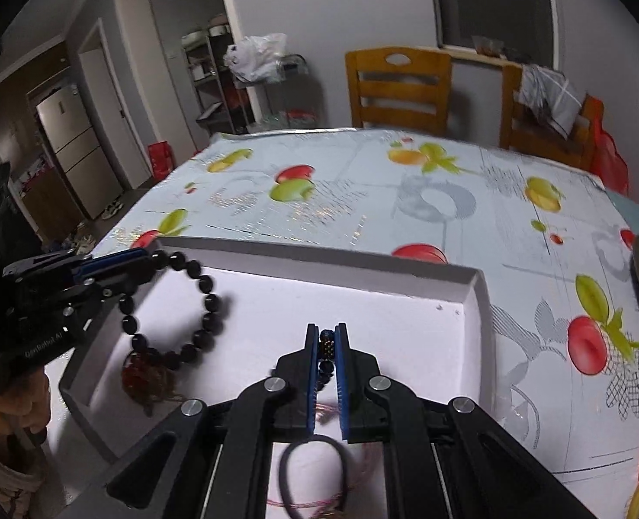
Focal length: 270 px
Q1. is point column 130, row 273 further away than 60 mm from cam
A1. Yes

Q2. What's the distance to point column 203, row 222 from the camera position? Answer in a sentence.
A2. Its depth is about 308 mm.

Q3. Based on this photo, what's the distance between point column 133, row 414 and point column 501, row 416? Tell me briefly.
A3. ~261 mm

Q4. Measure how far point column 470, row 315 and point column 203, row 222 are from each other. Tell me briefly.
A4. Around 302 mm.

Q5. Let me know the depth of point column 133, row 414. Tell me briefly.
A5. Somewhere near 144 mm.

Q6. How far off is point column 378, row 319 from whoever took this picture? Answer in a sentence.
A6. The camera is 176 mm from point column 378, row 319.

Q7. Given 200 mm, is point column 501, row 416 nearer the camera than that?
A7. Yes

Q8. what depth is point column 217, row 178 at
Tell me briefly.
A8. Approximately 390 mm.

